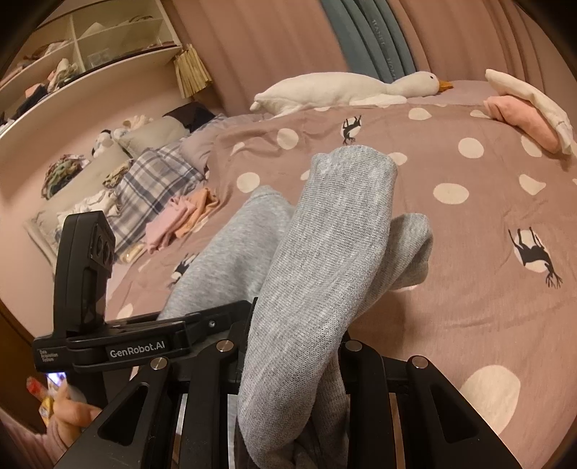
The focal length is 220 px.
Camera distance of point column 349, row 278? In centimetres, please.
7.0
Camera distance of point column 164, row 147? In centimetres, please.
98.6
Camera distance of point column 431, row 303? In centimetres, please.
18.1
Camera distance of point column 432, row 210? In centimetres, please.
28.0
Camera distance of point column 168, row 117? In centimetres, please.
114.5
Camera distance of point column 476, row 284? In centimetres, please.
16.8
